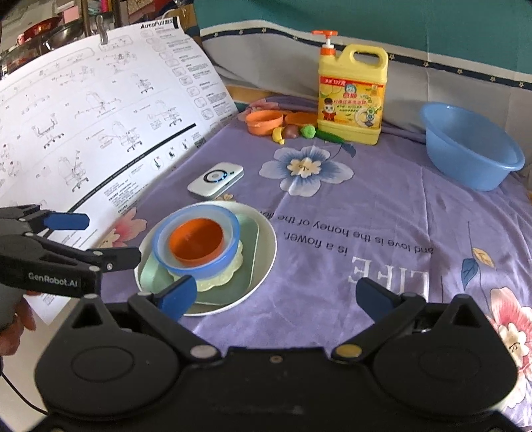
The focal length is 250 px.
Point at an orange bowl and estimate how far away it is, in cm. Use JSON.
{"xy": [196, 243], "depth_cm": 28.0}
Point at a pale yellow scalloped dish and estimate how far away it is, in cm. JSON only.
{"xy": [229, 269], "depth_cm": 27.2}
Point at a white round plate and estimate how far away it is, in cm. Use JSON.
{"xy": [263, 263], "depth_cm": 27.3}
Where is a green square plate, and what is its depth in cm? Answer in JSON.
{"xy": [249, 253], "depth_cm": 29.1}
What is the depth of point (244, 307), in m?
0.250
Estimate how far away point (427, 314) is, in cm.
7.4
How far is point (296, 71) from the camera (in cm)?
57.8
